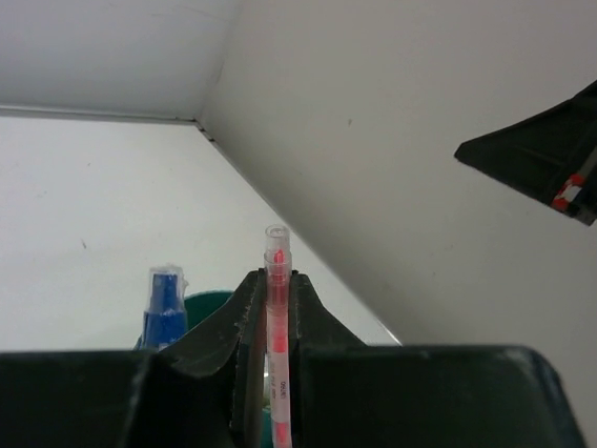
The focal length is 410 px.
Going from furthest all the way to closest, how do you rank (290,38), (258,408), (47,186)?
(290,38), (47,186), (258,408)

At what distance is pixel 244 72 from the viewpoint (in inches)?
27.08

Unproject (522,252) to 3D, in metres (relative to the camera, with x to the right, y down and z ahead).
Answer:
(0.252, 0.033, 0.460)

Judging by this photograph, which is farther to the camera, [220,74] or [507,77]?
[220,74]

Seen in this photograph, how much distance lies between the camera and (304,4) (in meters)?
0.594

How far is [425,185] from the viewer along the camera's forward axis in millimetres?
521

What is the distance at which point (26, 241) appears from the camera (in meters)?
0.360

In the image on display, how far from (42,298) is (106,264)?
0.216 feet

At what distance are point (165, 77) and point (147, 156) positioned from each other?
0.180m

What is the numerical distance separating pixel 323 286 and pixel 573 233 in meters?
0.280

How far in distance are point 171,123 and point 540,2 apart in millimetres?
531

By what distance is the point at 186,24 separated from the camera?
626 mm

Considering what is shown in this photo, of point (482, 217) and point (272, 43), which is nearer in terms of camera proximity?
point (482, 217)

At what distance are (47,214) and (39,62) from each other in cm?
24.9

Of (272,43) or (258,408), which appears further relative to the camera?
(272,43)

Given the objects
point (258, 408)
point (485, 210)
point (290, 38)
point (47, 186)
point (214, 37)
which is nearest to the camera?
point (258, 408)

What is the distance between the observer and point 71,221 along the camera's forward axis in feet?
1.321

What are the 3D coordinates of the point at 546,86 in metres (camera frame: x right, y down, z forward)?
(0.256, -0.142, 0.425)

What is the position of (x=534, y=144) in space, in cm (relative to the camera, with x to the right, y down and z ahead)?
(15.2, -5.1, 26.4)

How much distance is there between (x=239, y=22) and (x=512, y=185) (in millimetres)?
558

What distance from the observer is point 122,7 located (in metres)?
0.548

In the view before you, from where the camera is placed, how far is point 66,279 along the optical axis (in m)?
0.351

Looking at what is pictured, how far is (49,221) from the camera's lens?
390 millimetres
